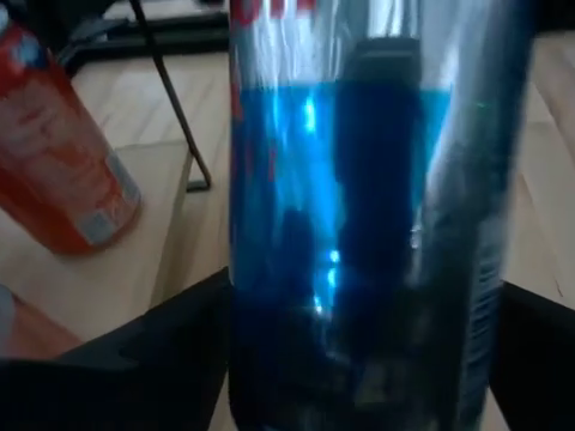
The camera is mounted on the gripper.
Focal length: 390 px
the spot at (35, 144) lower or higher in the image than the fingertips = higher
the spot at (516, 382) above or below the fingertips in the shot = below
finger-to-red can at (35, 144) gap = 16.3 cm
